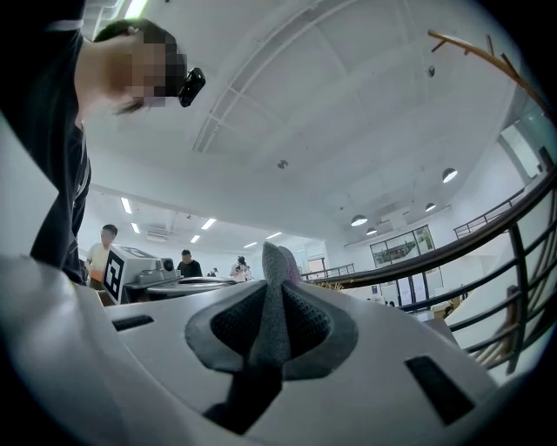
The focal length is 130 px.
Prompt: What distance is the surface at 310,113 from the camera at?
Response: 2.1m.

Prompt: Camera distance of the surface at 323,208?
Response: Estimated at 5.3m.

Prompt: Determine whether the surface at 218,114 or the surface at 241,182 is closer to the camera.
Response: It's the surface at 218,114.

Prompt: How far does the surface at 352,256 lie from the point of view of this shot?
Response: That's 6.6m.

